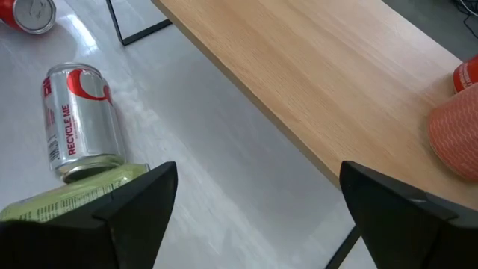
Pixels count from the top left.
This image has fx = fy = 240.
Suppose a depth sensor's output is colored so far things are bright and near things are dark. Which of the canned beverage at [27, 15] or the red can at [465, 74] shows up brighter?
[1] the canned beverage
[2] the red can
1
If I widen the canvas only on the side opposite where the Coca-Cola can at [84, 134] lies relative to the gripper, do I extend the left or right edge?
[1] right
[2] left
1
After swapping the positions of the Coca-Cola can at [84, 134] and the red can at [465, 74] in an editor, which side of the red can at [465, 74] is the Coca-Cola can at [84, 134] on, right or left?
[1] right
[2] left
1
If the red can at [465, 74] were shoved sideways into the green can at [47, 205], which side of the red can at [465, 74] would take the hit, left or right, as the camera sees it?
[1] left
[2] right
1
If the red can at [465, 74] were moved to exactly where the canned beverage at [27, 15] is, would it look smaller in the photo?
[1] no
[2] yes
2
